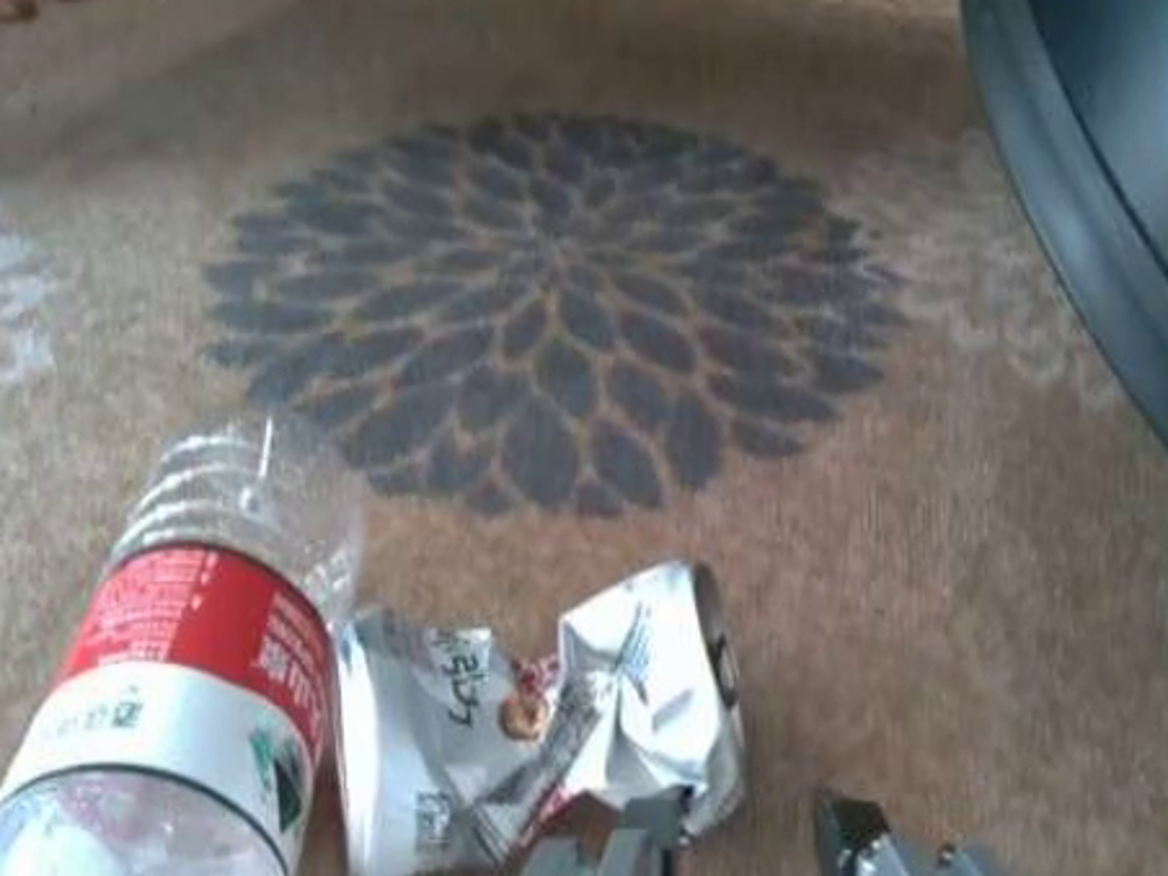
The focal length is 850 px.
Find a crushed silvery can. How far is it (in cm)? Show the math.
Location: (471, 745)
Edge pixels: (339, 756), (735, 693)
Size in pixels = √((735 - 339)² + (756 - 693)²) = 401 px
True size ≈ 10.2 cm
Distance = focal length × true size / size in pixels = 850 × 10.2 / 401 = 21.6 cm
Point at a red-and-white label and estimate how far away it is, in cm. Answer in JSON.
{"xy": [195, 680], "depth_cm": 18.8}
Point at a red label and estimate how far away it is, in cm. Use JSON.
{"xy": [208, 611], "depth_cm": 20.0}
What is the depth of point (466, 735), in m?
0.23
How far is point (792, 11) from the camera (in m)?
0.83
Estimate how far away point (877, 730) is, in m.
0.28
